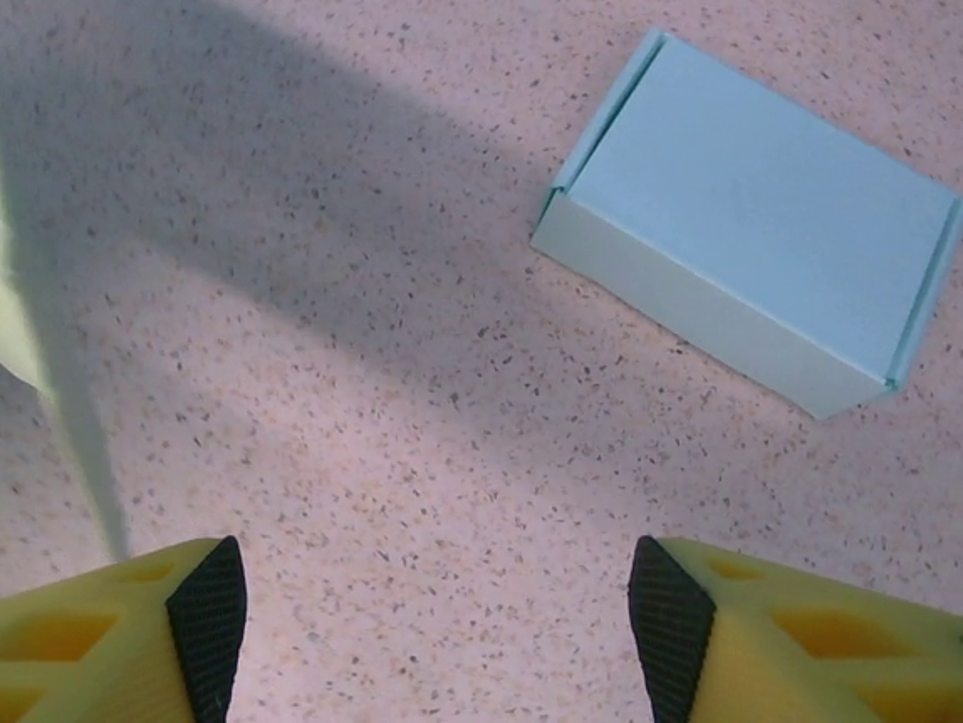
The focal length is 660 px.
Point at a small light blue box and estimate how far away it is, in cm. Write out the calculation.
Pixel: (767, 235)
Edge pixels: (582, 134), (924, 327)
Size in pixels = √((924 − 582)² + (327 − 134)²) = 393 px
True size ≈ 15.3 cm
Distance from the camera = focal length × true size ÷ size in pixels = 660 × 15.3 ÷ 393 = 25.7 cm
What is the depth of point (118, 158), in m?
0.296
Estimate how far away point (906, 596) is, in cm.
26.4
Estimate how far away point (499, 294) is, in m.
0.290
